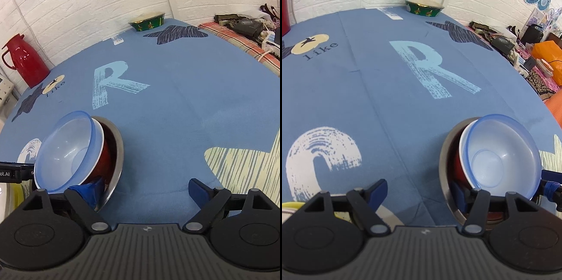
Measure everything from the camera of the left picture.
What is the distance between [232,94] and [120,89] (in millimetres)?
209

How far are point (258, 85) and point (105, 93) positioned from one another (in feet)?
0.956

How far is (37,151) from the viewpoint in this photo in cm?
29.3

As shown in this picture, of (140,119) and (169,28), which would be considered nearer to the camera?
(140,119)

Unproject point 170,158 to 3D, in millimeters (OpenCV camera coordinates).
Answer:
(35, 22, 186)

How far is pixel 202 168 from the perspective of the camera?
0.165m

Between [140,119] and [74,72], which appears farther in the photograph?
[74,72]

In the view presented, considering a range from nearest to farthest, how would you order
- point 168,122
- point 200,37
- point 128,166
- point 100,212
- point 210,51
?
1. point 100,212
2. point 128,166
3. point 168,122
4. point 210,51
5. point 200,37

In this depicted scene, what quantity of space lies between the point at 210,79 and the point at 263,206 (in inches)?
9.16

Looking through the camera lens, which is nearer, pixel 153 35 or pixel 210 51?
pixel 210 51

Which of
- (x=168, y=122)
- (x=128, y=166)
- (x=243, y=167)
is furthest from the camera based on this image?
(x=168, y=122)

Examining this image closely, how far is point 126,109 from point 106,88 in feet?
0.346

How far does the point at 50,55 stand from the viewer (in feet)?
2.160

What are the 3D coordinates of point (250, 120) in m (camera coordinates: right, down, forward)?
(0.145, -0.026, 0.176)

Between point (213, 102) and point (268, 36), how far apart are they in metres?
0.568

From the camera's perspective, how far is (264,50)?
374 mm

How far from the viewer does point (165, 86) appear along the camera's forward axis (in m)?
0.268

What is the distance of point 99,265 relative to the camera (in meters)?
0.037

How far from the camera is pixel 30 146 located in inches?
12.46

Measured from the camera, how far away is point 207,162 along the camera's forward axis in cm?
16.7

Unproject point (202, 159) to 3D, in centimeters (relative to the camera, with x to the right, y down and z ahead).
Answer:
(7.0, 2.2, 17.2)

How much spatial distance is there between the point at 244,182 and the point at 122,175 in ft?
0.461

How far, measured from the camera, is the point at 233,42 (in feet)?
1.531
